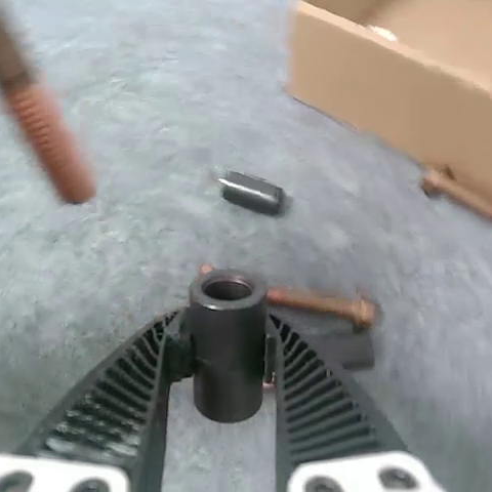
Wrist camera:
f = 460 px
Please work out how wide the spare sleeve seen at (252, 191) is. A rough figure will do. around 2 centimeters
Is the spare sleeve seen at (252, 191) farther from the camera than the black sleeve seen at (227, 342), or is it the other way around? the spare sleeve
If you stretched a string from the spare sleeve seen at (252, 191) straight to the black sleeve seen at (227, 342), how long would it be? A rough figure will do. around 16 centimeters
